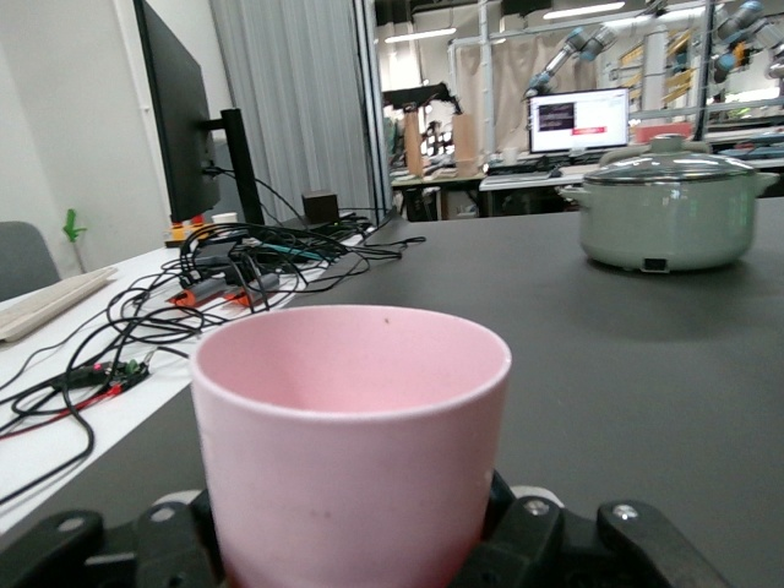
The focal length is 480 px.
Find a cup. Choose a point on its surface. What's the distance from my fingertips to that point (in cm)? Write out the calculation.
Where the fingertips would meet: at (366, 478), depth ≈ 16.4 cm
Cup: at (352, 450), depth ≈ 8.0 cm
Ahead = object depth − fingertip depth = 8.0 − 16.4 = -8.4 cm
Right of the fingertips ≈ 0.3 cm
Down from the fingertips ≈ -3.7 cm
Distance = √(ahead² + right² + down²) = √((-8.4)² + 0.3² + (-3.7)²) = 9.2 cm
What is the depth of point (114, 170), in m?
2.163
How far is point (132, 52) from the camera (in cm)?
200.4
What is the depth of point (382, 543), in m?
0.088
